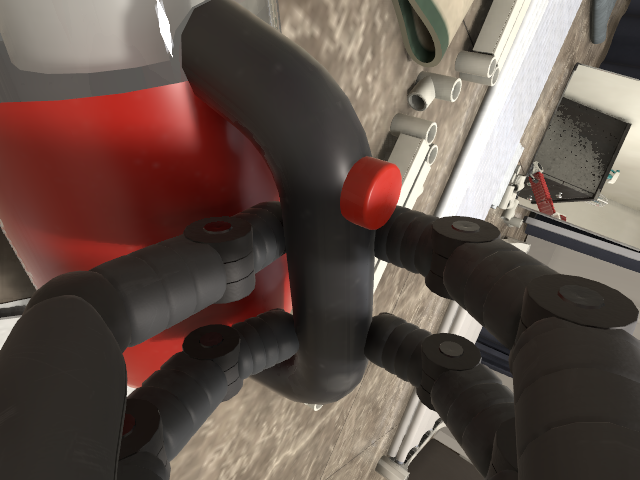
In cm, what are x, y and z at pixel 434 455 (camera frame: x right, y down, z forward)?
(39.1, 73.6, 150.6)

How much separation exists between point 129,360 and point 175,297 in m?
0.08

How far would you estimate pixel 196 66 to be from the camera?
102mm

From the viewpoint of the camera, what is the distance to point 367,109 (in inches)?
15.44

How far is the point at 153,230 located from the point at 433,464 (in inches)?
61.85

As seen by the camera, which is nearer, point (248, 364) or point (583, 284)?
point (583, 284)

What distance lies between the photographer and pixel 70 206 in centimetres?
11.5

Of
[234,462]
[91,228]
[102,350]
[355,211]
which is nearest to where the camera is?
[102,350]

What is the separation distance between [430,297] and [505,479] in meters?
0.76

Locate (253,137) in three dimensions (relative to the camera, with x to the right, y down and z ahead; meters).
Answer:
(-0.015, -0.024, 0.102)

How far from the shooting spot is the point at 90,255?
0.12 m

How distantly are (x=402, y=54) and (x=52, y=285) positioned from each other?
1.284 ft

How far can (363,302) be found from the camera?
0.404 ft

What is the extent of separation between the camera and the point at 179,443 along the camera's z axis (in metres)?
0.10

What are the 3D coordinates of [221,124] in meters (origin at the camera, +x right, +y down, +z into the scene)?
(-0.026, -0.031, 0.118)

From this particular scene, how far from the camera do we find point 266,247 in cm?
11.2

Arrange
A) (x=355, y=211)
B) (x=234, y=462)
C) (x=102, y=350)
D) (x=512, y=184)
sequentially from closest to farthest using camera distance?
(x=102, y=350), (x=355, y=211), (x=234, y=462), (x=512, y=184)

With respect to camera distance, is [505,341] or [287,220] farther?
[287,220]

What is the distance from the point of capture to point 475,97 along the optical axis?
0.60m

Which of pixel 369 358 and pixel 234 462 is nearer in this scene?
pixel 369 358

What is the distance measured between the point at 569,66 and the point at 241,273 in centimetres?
119.7

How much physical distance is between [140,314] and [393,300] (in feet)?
1.95

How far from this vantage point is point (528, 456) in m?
0.06
